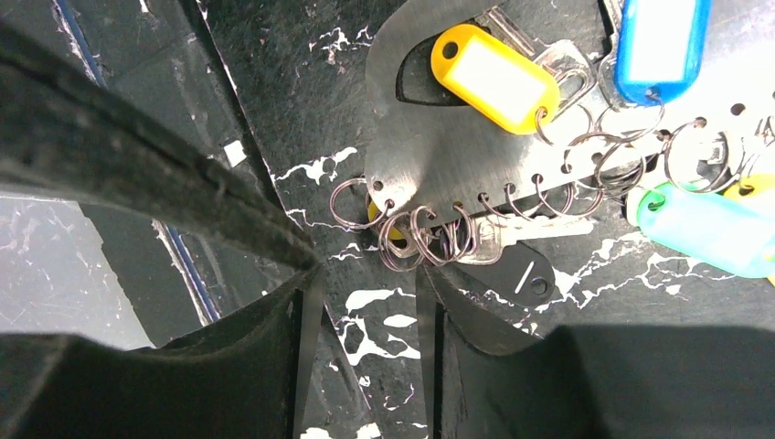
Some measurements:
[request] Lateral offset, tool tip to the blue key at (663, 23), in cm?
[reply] From here, 8.9cm right.
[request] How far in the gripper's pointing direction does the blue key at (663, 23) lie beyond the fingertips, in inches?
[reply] Around 1.4in forward.
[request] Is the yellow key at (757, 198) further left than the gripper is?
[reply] No
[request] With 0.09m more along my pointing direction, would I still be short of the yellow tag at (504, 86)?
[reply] No
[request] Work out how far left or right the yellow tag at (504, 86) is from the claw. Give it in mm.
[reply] From here, 47mm right.
